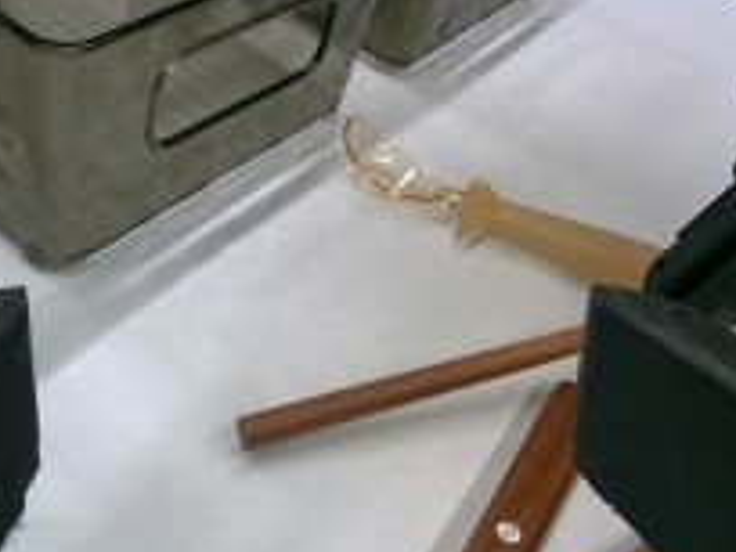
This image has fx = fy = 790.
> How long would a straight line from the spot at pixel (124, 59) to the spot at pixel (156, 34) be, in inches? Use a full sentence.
The actual distance between the spot at pixel (124, 59) and the spot at pixel (156, 34) is close to 0.4 inches.
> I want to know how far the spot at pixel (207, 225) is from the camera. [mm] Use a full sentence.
The estimated depth of the spot at pixel (207, 225) from the camera is 252 millimeters.
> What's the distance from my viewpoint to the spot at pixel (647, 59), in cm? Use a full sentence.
The spot at pixel (647, 59) sits 43.1 centimeters from the camera.
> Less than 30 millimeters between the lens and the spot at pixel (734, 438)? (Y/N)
N
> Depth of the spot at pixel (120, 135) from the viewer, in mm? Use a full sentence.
From the viewpoint of this photo, the spot at pixel (120, 135) is 202 millimeters away.
